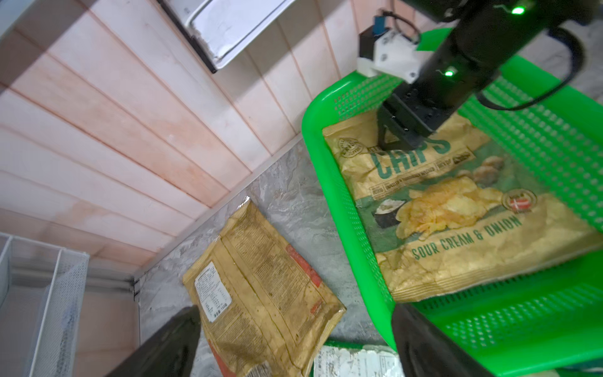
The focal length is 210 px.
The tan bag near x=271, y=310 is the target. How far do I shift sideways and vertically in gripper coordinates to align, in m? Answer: 0.040 m to the left / 0.218 m down
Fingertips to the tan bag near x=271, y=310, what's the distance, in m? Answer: 0.271 m
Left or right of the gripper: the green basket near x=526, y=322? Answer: right
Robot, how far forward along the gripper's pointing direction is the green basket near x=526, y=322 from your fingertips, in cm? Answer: 4.8 cm
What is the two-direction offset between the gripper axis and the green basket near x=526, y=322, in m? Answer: 0.192 m to the right / 0.083 m down
